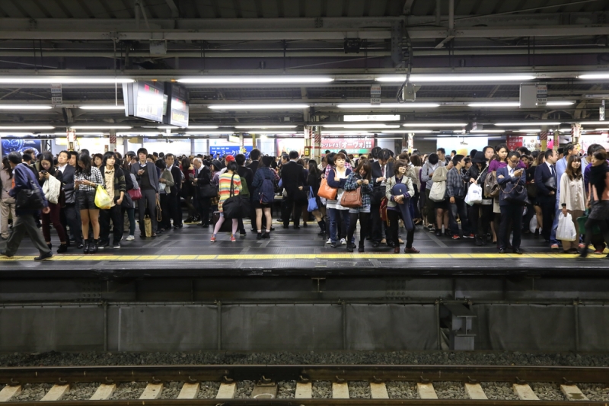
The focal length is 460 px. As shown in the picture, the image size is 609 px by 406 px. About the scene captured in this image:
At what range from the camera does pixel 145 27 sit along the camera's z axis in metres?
7.96

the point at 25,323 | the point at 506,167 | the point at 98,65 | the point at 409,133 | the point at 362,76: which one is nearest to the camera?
the point at 25,323

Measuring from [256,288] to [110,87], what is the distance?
10320 millimetres

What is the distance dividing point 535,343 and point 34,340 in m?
6.51

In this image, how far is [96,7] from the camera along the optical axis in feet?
25.2

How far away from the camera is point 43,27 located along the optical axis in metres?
7.78

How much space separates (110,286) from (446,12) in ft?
22.9

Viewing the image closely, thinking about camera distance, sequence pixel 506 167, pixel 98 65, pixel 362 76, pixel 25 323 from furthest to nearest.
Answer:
pixel 98 65 → pixel 362 76 → pixel 506 167 → pixel 25 323

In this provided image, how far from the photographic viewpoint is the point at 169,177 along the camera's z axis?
9.81m

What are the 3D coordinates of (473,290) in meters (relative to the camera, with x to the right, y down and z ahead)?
(2.32, 1.20, 6.31)

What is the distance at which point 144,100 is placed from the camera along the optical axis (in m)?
9.55

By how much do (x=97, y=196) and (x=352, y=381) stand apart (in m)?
5.01

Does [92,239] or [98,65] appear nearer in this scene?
[92,239]

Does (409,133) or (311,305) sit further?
(409,133)

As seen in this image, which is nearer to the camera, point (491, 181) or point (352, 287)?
point (352, 287)

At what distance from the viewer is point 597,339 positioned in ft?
19.4

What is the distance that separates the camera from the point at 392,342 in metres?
6.01

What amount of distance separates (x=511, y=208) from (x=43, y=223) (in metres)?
7.87

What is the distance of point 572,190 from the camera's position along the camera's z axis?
7215mm

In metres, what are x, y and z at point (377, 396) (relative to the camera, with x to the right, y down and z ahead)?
(0.74, 1.98, 4.72)

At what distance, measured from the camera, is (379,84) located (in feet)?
38.2

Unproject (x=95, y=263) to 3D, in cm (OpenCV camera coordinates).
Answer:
(-310, 90, 683)

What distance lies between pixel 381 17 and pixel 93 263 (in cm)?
614
